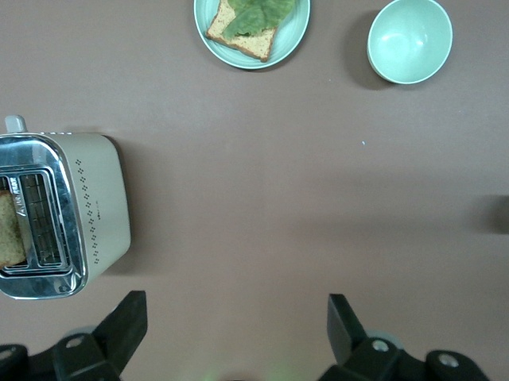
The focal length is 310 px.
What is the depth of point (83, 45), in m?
0.568
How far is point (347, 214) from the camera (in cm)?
61.3
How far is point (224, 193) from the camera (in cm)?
61.3
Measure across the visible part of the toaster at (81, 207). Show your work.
True size ≈ 18.0 cm
Opposite edges: (14, 207), (126, 207)
Size in pixels = 126 − 14 = 112 px
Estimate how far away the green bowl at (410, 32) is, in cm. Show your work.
True size ≈ 13.5 cm
Opposite edges: (367, 42), (452, 42)
Size in pixels = 452 − 367 = 85 px
Depth = focal length × true size / size in pixels = 310 × 13.5 / 85 = 49.2 cm
